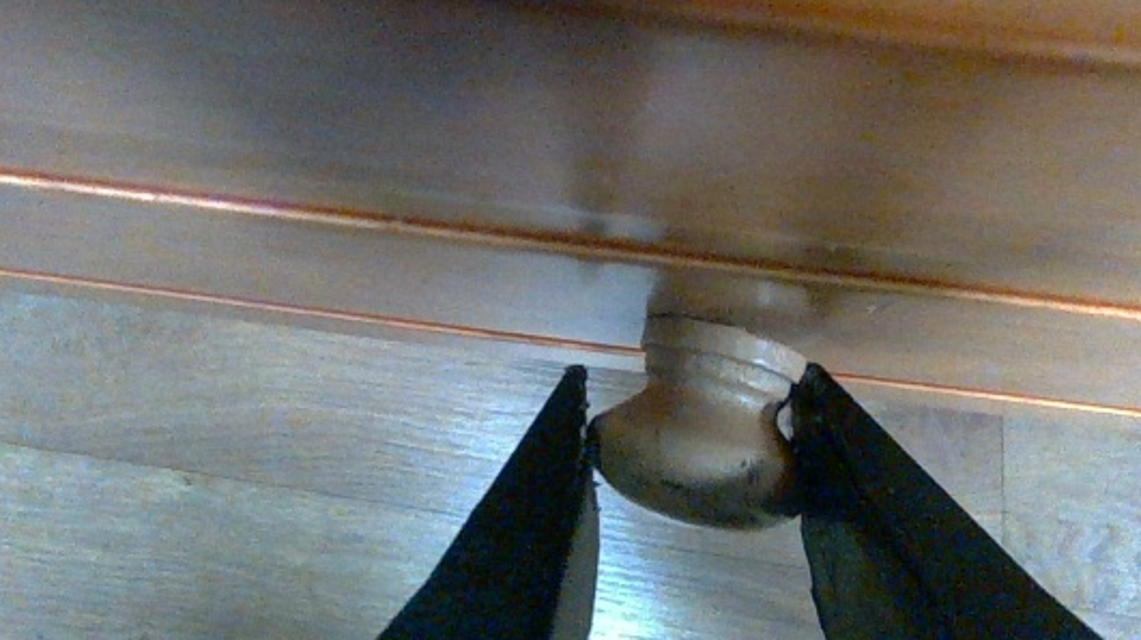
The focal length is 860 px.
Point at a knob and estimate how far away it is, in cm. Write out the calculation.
Position in the image: (701, 428)
Edges: (693, 525), (702, 322)
Span in the image = √((702 − 693)² + (525 − 322)²) = 203 px
Physical span ≈ 2.1 cm
Depth = focal length × physical span / span in the image = 860 × 2.1 / 203 = 8.9 cm
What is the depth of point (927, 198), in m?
0.07
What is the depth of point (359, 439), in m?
0.42
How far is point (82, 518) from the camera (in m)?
0.41
